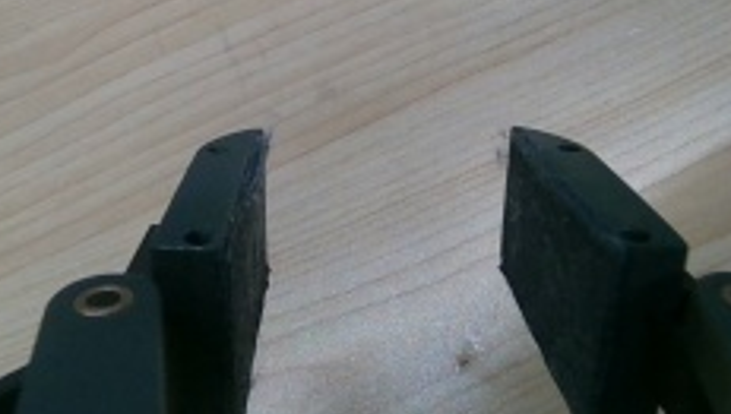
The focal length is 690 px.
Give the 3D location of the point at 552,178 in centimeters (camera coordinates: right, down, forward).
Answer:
(2.4, -0.4, 9.0)

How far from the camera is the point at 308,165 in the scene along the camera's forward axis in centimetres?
17.9

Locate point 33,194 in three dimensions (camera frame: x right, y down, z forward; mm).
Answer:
(-91, -3, 183)

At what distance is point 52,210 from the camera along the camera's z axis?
0.590ft

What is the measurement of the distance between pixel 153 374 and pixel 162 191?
12.5 centimetres

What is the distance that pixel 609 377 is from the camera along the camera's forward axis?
0.266ft

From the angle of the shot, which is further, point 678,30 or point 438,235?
point 678,30

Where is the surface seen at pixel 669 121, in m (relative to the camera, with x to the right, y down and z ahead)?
(0.075, -0.022, 0.175)

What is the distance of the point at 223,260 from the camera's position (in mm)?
75

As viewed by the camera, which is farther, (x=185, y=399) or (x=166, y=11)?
(x=166, y=11)

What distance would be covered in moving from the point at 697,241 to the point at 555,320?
8.3 cm

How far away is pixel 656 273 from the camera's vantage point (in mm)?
75

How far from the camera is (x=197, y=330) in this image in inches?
3.05

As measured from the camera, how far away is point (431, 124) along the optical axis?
0.182 m

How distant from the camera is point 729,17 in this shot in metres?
0.189

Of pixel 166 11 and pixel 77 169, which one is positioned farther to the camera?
pixel 166 11

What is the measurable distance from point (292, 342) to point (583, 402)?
84 mm

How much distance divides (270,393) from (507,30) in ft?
0.384

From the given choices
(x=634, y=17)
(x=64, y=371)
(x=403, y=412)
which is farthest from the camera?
(x=634, y=17)

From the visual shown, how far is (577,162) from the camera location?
0.094 metres

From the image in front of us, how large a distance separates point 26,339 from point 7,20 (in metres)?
0.115

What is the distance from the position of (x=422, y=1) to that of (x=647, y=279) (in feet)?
0.475

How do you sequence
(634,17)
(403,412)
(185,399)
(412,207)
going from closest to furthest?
(185,399)
(403,412)
(412,207)
(634,17)
